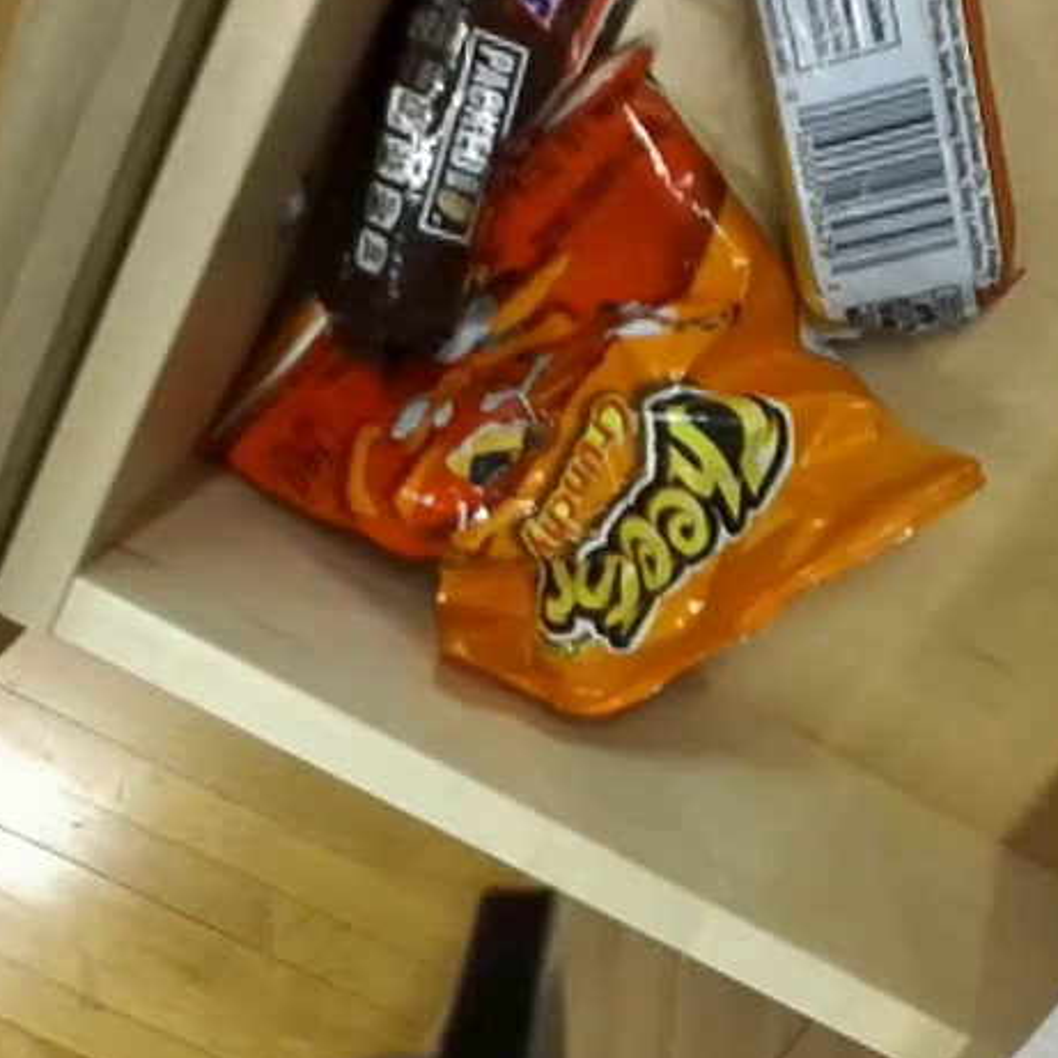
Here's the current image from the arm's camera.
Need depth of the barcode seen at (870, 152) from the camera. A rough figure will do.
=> around 31 cm
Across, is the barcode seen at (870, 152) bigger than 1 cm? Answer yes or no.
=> yes
